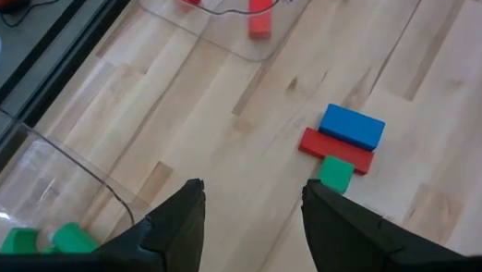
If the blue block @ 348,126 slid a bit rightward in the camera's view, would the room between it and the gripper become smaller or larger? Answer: Larger.
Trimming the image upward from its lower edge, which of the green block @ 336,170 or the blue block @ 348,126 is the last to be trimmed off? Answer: The blue block.
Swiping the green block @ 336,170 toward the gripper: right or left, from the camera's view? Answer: Left.
